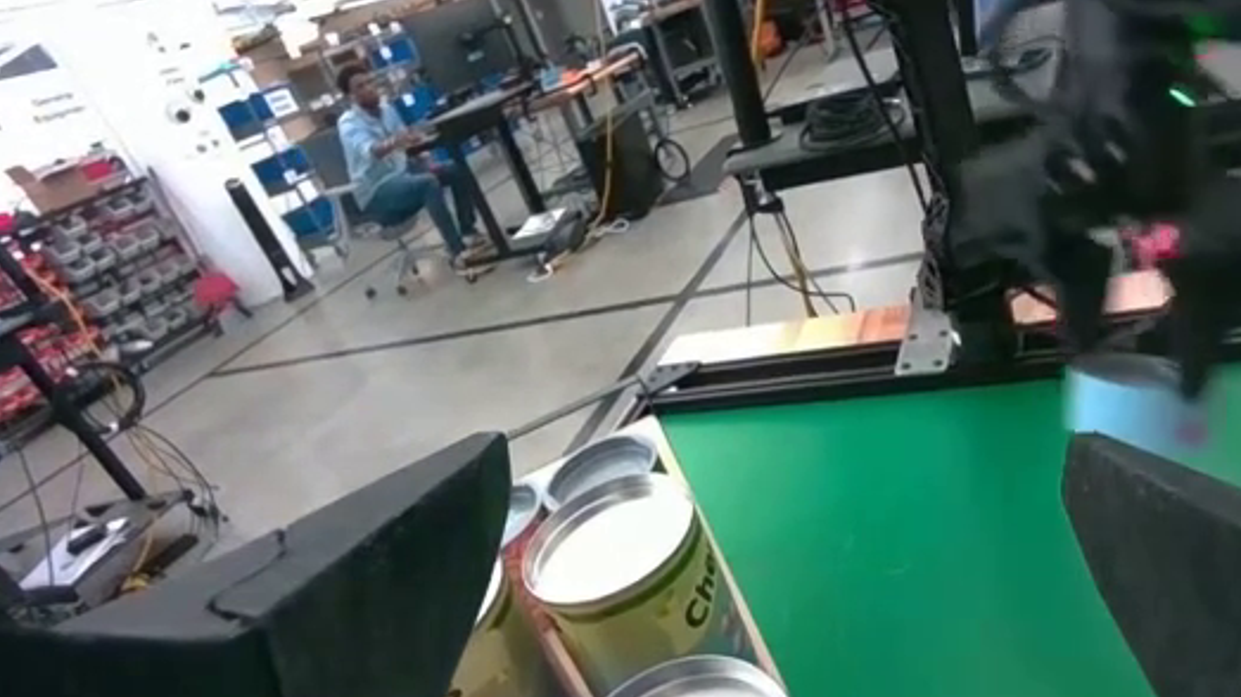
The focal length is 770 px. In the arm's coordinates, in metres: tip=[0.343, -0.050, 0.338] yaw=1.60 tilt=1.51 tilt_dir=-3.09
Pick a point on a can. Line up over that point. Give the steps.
Can: pixel (627, 584)
Spot straight below the gripper: below the picture
Offset right in the picture ≈ -0.073 m
Offset up in the picture ≈ 0.107 m
Picture right, in the arm's axes = (cos(yaw), sin(yaw)) = (cos(1.60), sin(1.60)) = (-0.029, 1.000)
Picture up, in the arm's axes = (-sin(yaw), cos(yaw)) = (-1.000, -0.029)
Move = offset right * picture right + offset up * picture up = -0.073 * (-0.029, 1.000) + 0.107 * (-1.000, -0.029) = (-0.105, -0.076) m
Target = tip + move = (0.343, -0.050) + (-0.105, -0.076) = (0.238, -0.126) m
Length of the move = sqrt((-0.105)^2 + (-0.076)^2) = 0.130 m
Lined up to begin with (within 0.02 m)? 0.130 >= 0.02, so no
